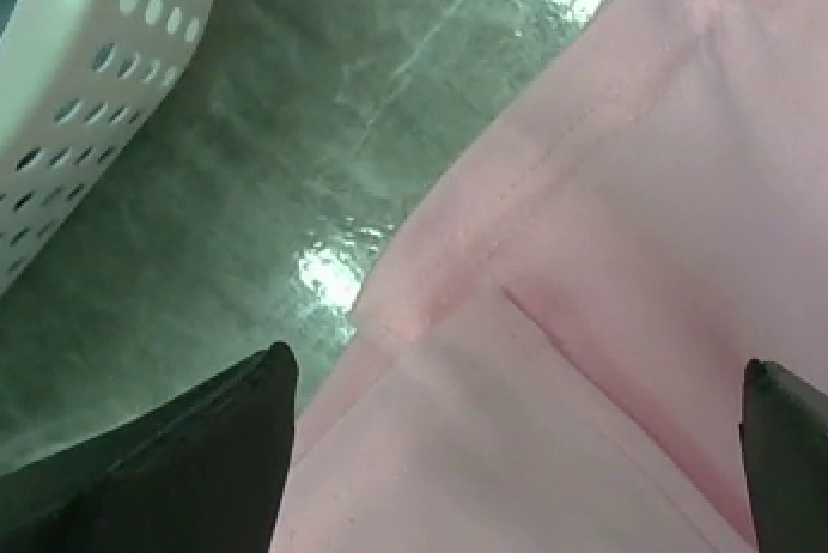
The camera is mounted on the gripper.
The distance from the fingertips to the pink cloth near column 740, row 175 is 8 centimeters.
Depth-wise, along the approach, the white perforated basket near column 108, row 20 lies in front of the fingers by 4 centimeters.
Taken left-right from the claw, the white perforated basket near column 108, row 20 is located 6 centimeters to the left.
